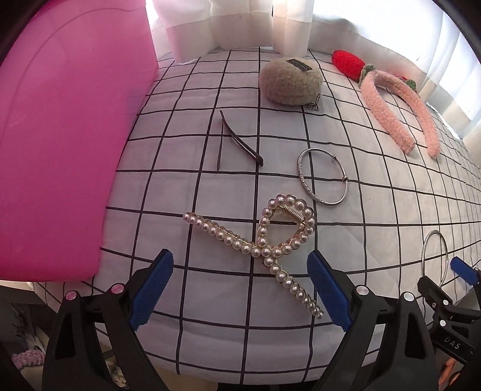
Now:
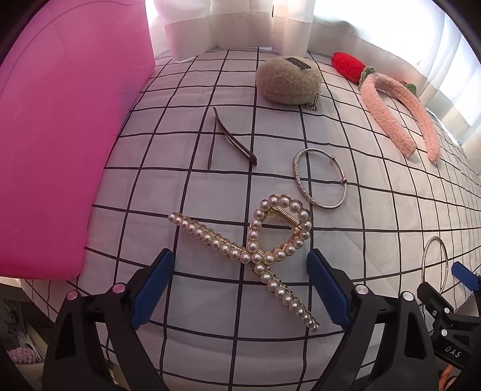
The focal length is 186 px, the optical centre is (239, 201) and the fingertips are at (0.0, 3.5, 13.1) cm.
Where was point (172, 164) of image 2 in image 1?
[183, 166]
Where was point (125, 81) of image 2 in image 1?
[129, 85]
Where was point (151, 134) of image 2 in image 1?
[160, 137]
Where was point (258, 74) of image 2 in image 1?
[261, 76]
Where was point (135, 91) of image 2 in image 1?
[140, 95]
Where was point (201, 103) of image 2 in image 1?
[207, 105]
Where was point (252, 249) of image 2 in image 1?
[262, 244]
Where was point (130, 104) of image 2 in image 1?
[137, 107]
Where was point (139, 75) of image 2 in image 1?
[143, 78]
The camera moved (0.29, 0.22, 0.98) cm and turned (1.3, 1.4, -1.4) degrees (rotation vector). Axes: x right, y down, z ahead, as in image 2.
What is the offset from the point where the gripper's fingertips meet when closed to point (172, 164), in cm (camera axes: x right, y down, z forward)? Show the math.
Same point in image 1: (183, 166)
Lens distortion: small
With the camera's turn undone = (183, 166) rotated by (-1.3, -1.4, 1.4) degrees = (179, 169)
Disparity in x = 179 - 172 = 7 px, too small to triangulate
Depth by eye ~ 14.1 cm
Right of the camera ~ -5.4 cm
Down from the camera ~ -3.0 cm
From the fingertips = (right, down, depth) - fingertips = (-5.4, -3.0, 14.1) - (0.0, 3.5, 13.1) = (-5.4, -6.5, 1.0) cm
Between the fingers? no
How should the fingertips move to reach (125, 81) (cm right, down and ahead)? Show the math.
Same point in image 1: (129, 85)
Lens distortion: too large to triangulate
Depth by eye ~ 13.7 cm
Right of the camera ~ -12.1 cm
Down from the camera ~ -12.6 cm
From the fingertips = (right, down, depth) - fingertips = (-12.1, -12.6, 13.7) - (0.0, 3.5, 13.1) = (-12.1, -16.1, 0.6) cm
Between the fingers? no
